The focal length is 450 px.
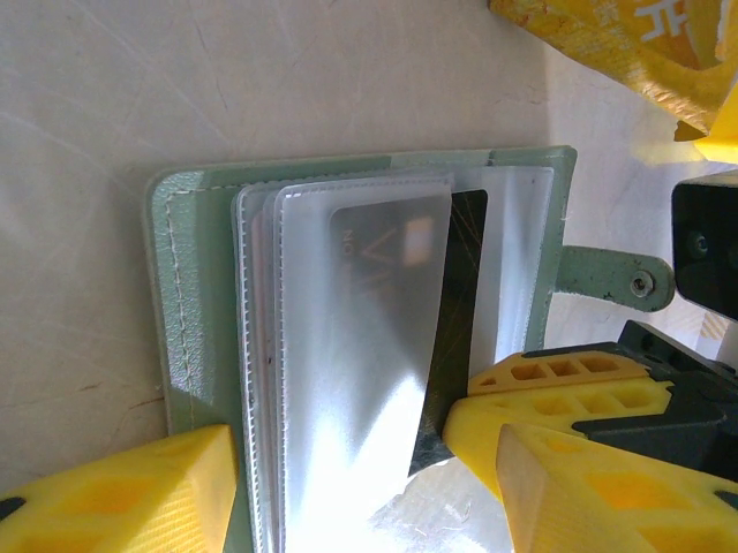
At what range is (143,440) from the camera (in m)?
0.084

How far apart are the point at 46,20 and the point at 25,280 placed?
0.037m

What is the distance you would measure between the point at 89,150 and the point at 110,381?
3.9 centimetres

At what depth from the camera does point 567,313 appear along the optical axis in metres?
0.231

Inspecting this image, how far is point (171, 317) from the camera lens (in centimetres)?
8.0

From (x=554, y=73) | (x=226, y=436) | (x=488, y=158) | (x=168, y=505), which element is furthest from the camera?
(x=554, y=73)

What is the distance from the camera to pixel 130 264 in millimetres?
77

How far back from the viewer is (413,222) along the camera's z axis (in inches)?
4.09

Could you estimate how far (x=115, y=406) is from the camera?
79mm

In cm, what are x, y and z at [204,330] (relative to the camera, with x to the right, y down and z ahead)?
(-2.9, 1.0, 8.4)

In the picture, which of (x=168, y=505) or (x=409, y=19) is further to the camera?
(x=409, y=19)

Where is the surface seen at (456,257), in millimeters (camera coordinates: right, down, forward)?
(24, -5, 119)

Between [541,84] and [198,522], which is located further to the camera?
[541,84]

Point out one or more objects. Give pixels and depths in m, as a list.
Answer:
- card holder (185, 311): 0.081 m
- dark card (464, 300): 0.127 m

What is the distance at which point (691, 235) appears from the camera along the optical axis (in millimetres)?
150

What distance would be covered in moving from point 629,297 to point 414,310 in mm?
114

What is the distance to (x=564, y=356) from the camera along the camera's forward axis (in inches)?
6.19

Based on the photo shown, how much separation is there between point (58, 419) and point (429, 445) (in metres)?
0.096
